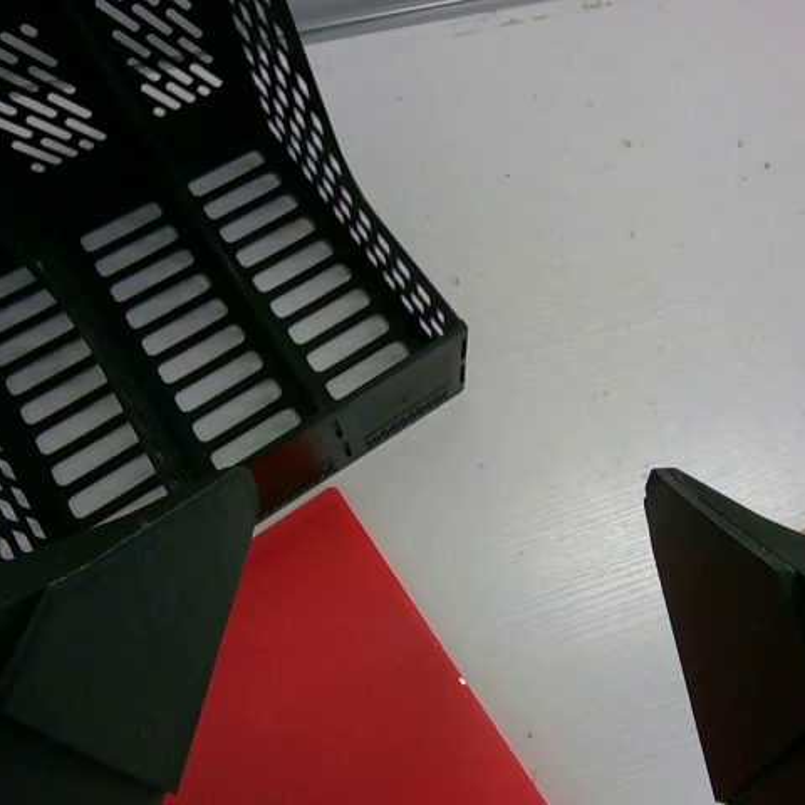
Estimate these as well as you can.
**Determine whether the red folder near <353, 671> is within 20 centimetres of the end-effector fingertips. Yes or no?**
No.

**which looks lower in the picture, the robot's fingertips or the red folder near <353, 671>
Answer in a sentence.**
The red folder near <353, 671> is lower in the picture.

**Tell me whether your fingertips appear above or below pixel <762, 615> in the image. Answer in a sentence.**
In the image, the fingertips are above pixel <762, 615>.

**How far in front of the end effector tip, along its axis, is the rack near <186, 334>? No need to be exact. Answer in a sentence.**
For the fingertips to be even with the rack near <186, 334>, the arm must advance 22 centimetres.

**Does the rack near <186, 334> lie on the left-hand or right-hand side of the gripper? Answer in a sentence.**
To grasp the rack near <186, 334>, the jaws have to slide left.

